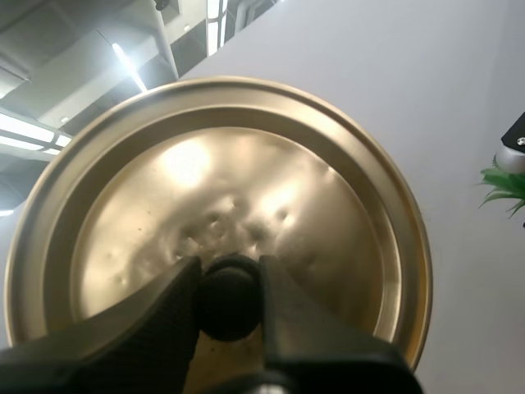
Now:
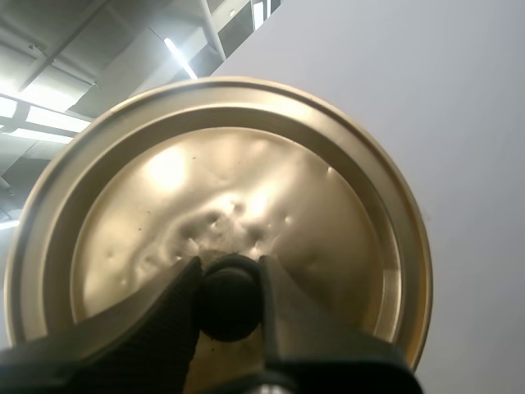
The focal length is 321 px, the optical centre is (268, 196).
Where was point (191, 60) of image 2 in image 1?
[140, 68]
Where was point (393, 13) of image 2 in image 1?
[324, 61]
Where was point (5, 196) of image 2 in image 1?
out of view
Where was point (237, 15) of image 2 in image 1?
[191, 30]
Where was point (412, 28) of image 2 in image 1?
[339, 76]
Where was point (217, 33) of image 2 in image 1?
[170, 44]
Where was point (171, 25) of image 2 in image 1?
[121, 30]
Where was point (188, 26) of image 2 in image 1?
[139, 34]
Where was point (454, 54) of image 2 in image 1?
[372, 102]
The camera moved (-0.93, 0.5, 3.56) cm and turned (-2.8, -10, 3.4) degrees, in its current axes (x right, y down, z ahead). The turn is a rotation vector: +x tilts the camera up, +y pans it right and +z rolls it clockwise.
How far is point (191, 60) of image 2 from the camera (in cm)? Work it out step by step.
Same point in image 1: (140, 68)
Lens distortion: small
With the camera's turn undone = (140, 68) rotated by (2.8, 10, -3.4) degrees = (192, 63)
Parallax in y = 63 - 60 = 3 px, too small to triangulate
Estimated depth ~ 248.3 cm
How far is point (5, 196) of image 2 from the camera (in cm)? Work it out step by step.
Same point in image 1: out of view, so can't triangulate
Estimated depth ~ 198.4 cm
